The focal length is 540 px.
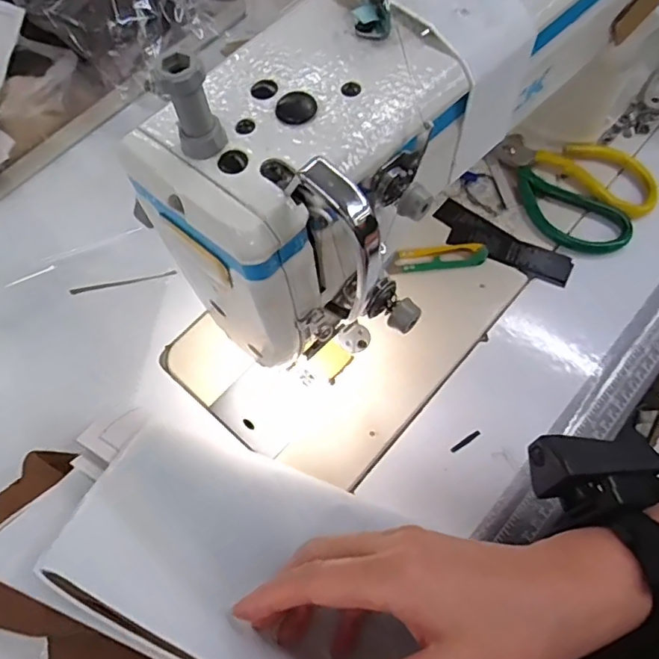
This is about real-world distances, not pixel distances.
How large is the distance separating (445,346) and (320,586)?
21.3 cm

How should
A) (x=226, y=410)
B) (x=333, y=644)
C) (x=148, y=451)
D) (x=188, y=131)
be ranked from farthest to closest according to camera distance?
1. (x=226, y=410)
2. (x=148, y=451)
3. (x=333, y=644)
4. (x=188, y=131)

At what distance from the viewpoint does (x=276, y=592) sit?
0.27 meters

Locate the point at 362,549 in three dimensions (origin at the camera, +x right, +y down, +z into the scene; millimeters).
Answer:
(16, 108, 268)

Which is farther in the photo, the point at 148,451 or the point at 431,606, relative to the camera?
the point at 148,451

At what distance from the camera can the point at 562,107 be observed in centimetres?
45.6

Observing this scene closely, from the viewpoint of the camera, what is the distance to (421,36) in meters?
0.23

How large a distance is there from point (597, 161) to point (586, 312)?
0.15 meters

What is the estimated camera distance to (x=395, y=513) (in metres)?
0.35

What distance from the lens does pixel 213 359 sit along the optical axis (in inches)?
16.34

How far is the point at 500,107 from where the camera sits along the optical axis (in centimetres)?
26.4

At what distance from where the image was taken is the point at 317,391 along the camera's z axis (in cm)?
40.4

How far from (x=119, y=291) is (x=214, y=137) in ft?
0.96

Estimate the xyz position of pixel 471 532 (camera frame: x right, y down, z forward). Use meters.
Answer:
(0.093, 0.132, 0.354)

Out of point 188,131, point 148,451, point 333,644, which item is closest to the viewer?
point 188,131

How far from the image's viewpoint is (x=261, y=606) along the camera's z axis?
0.27 m

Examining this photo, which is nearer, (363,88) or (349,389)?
(363,88)

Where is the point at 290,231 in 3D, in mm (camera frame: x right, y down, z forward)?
(-15, -37, 203)

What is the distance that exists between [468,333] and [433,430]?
83 mm

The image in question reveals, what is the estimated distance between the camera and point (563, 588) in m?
0.26

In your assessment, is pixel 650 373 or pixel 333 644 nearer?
pixel 333 644

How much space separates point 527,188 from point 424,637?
0.37 m

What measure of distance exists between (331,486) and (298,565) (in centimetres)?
9.1
